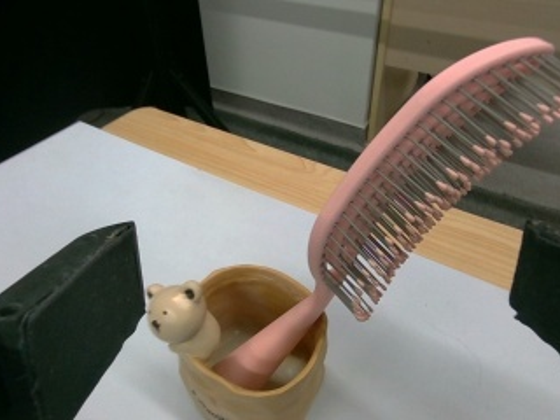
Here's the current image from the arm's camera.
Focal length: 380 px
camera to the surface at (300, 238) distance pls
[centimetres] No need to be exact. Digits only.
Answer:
33
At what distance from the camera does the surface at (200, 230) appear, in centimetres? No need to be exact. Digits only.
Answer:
34
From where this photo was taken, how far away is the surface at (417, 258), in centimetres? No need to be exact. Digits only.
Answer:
31
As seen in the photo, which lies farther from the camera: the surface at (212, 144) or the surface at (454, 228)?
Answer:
surface at (212, 144)
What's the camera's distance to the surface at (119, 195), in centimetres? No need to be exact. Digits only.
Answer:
38
